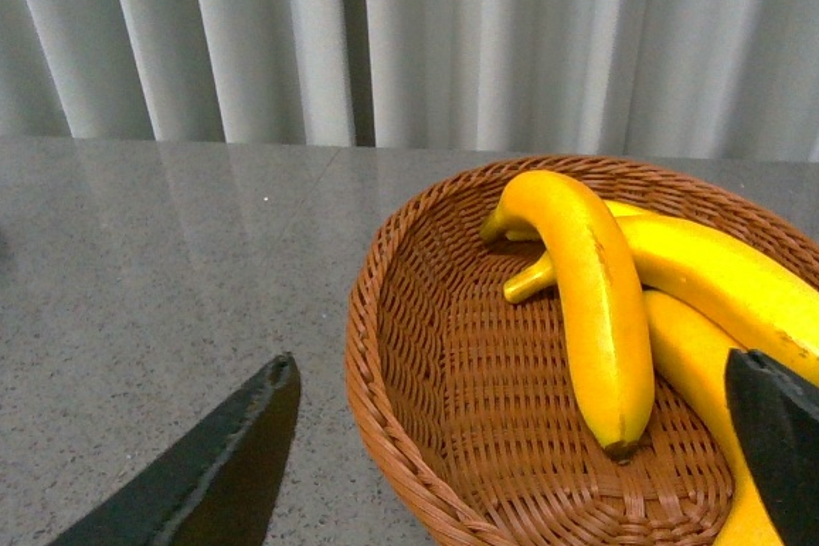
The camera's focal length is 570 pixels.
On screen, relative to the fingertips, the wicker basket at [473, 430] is lower.
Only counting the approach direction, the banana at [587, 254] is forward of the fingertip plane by 167 mm.
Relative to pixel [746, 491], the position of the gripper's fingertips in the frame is higher.
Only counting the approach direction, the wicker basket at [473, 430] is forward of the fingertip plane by 114 mm.
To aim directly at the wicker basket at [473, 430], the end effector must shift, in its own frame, down.
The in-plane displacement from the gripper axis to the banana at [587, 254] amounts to 61 mm right and 80 mm down.
